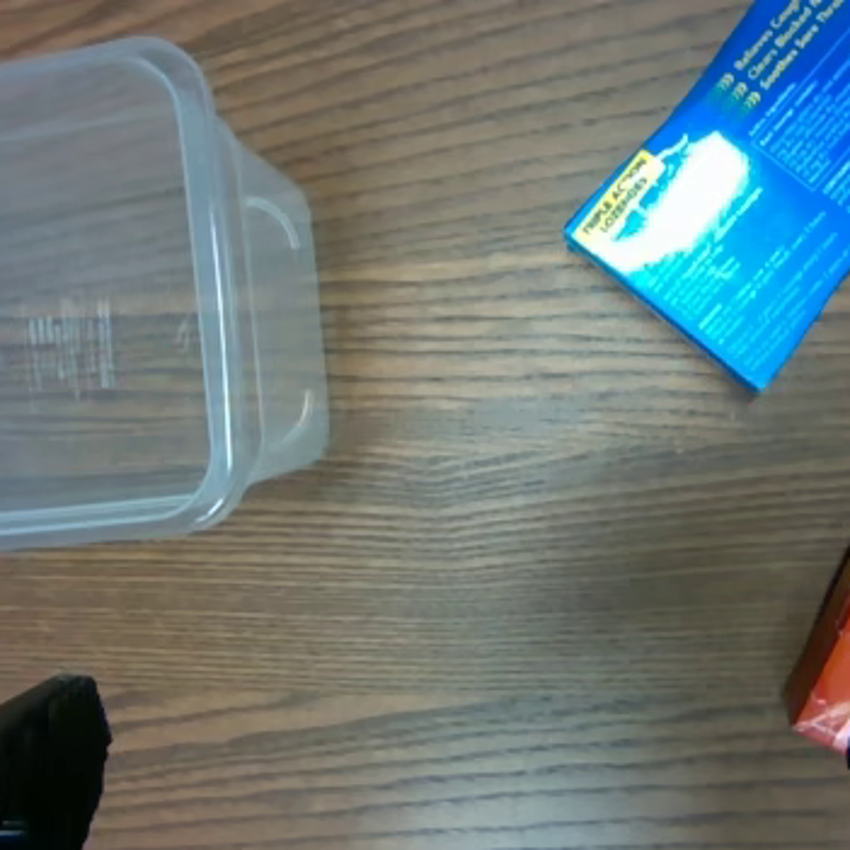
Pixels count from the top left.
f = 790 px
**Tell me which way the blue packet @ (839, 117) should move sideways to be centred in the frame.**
left

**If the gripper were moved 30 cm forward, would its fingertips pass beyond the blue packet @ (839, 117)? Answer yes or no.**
Yes.

